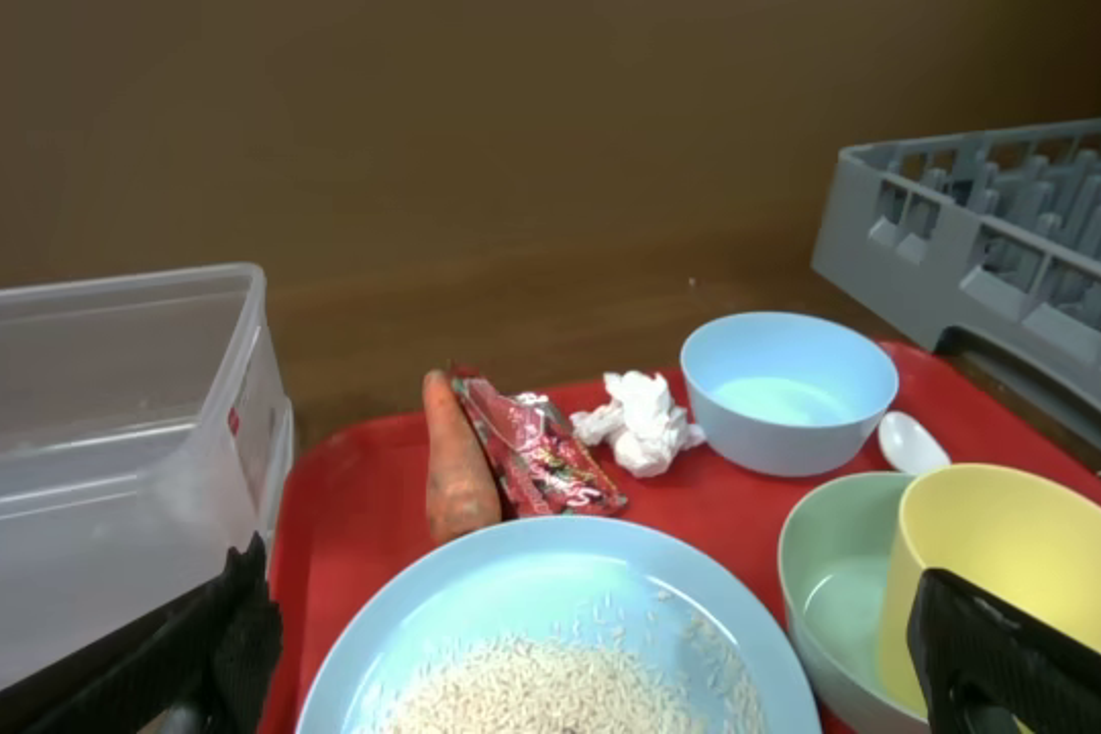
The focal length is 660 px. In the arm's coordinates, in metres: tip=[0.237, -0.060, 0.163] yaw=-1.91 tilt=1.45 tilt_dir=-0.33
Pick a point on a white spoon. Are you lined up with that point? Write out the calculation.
White spoon: at (912, 449)
Going straight down, the gripper lands: below the image
Offset right in the image: about 0.174 m
Offset up in the image: about 0.223 m
Image right, in the arm's axes = (cos(yaw), sin(yaw)) = (cos(-1.91), sin(-1.91)) = (-0.333, -0.943)
Image up, in the arm's axes = (-sin(yaw), cos(yaw)) = (0.943, -0.333)
Move = offset right * image right + offset up * image up = 0.174 * (-0.333, -0.943) + 0.223 * (0.943, -0.333) = (0.152, -0.238) m
New position = tip + move = (0.237, -0.060) + (0.152, -0.238) = (0.389, -0.298) m
Distance to move = sqrt(0.152^2 + (-0.238)^2) = 0.282 m
Lined up (within 0.02 m)? 0.282 >= 0.02, so no
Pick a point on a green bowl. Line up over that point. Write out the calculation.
Green bowl: at (841, 527)
Going straight down, the gripper lands: below the image
Offset right in the image: about 0.109 m
Offset up in the image: about 0.151 m
Image right, in the arm's axes = (cos(yaw), sin(yaw)) = (cos(-1.91), sin(-1.91)) = (-0.333, -0.943)
Image up, in the arm's axes = (-sin(yaw), cos(yaw)) = (0.943, -0.333)
Move = offset right * image right + offset up * image up = 0.109 * (-0.333, -0.943) + 0.151 * (0.943, -0.333) = (0.106, -0.153) m
New position = tip + move = (0.237, -0.060) + (0.106, -0.153) = (0.343, -0.213) m
Distance to move = sqrt(0.106^2 + (-0.153)^2) = 0.186 m
Lined up to begin with (within 0.02 m)? 0.186 >= 0.02, so no
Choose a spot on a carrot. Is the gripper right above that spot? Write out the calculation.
Carrot: at (463, 508)
Going straight down, the gripper lands: below the image
Offset right in the image: about -0.063 m
Offset up in the image: about 0.159 m
Image right, in the arm's axes = (cos(yaw), sin(yaw)) = (cos(-1.91), sin(-1.91)) = (-0.333, -0.943)
Image up, in the arm's axes = (-sin(yaw), cos(yaw)) = (0.943, -0.333)
Move = offset right * image right + offset up * image up = -0.063 * (-0.333, -0.943) + 0.159 * (0.943, -0.333) = (0.171, 0.006) m
New position = tip + move = (0.237, -0.060) + (0.171, 0.006) = (0.408, -0.054) m
Distance to move = sqrt(0.171^2 + 0.006^2) = 0.171 m
Lined up (within 0.02 m)? 0.171 >= 0.02, so no
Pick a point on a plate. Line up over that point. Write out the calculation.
Plate: at (586, 580)
Going straight down, the gripper lands: below the image
Offset right in the image: about -0.007 m
Offset up in the image: about 0.139 m
Image right, in the arm's axes = (cos(yaw), sin(yaw)) = (cos(-1.91), sin(-1.91)) = (-0.333, -0.943)
Image up, in the arm's axes = (-sin(yaw), cos(yaw)) = (0.943, -0.333)
Move = offset right * image right + offset up * image up = -0.007 * (-0.333, -0.943) + 0.139 * (0.943, -0.333) = (0.133, -0.040) m
New position = tip + move = (0.237, -0.060) + (0.133, -0.040) = (0.370, -0.100) m
Distance to move = sqrt(0.133^2 + (-0.040)^2) = 0.139 m
Lined up to begin with (within 0.02 m)? 0.139 >= 0.02, so no
